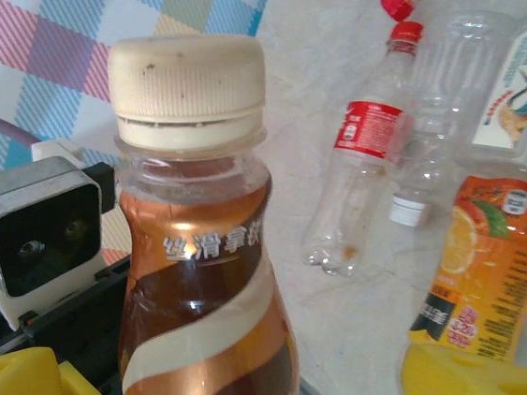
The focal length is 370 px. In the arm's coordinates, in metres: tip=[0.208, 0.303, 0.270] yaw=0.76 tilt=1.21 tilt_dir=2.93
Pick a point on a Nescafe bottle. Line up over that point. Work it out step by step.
Nescafe bottle: at (204, 309)
Spot straight below the gripper: (229, 364)
Gap right in the image ≈ 0.005 m (measured parallel to the ground, though from here the point appears left of the landing spot)
Gap up in the image ≈ 0.012 m
Image right, in the arm's axes = (cos(yaw), sin(yaw)) = (cos(0.76), sin(0.76)) = (0.725, 0.689)
Image up, in the arm's axes = (-sin(yaw), cos(yaw)) = (-0.689, 0.725)
Move = gap right × image right + gap up × image up = 0.005 × (0.725, 0.689) + 0.012 × (-0.689, 0.725) = (-0.005, 0.012) m
New position = tip + move = (0.208, 0.303) + (-0.005, 0.012) = (0.203, 0.315) m
Length of the move = √((-0.005)² + 0.012²) = 0.013 m
Lined up to begin with (within 0.02 m)? 0.013 < 0.02, so yes
